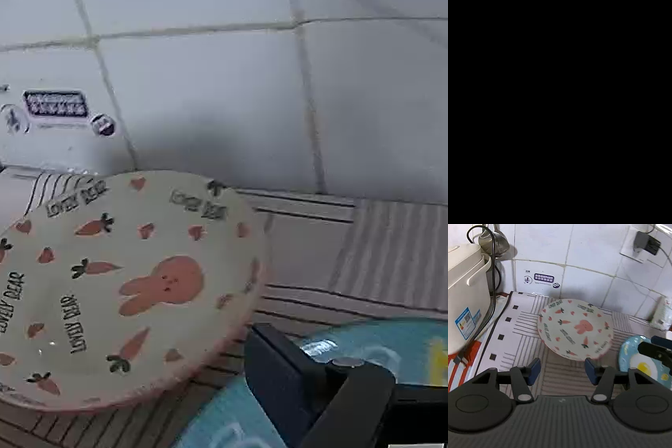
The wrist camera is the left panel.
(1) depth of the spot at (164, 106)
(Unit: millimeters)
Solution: about 428 mm
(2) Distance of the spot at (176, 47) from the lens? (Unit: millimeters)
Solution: about 390 mm
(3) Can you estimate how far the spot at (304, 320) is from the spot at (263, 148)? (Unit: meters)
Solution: about 0.139 m
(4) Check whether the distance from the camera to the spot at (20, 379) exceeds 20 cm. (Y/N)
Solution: Y
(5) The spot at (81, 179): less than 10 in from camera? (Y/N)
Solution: N
